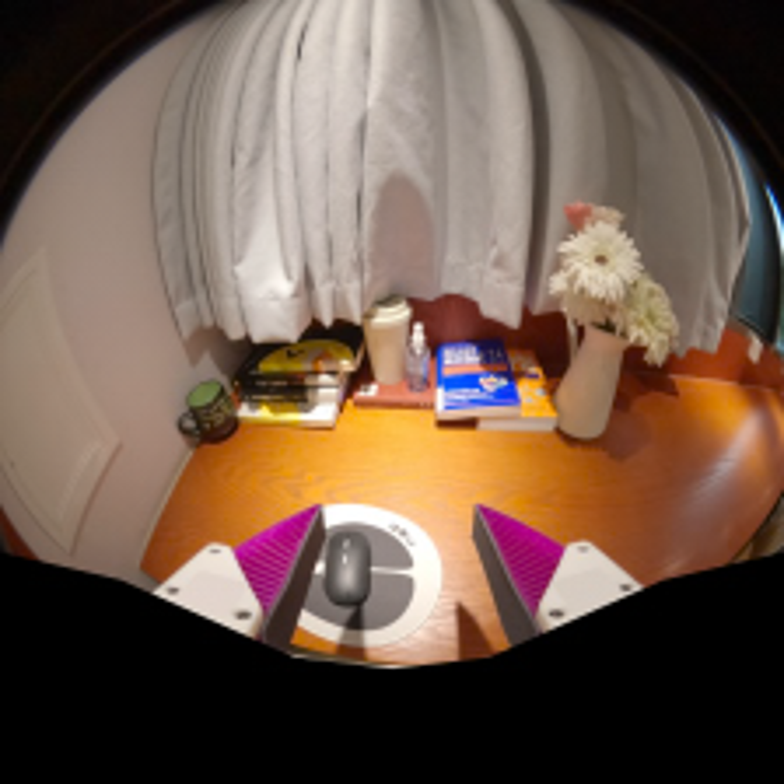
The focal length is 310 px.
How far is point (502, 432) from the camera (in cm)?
51.9
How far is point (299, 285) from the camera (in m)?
0.40
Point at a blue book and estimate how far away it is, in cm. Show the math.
Position in the image: (474, 376)
Opposite edges: (439, 379), (512, 379)
Apparent span = 512 - 439 = 73 px
Real span: about 13.8 cm
Distance = focal length * real span / apparent span = 310 * 13.8 / 73 = 58.6 cm
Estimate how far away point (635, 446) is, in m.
0.45
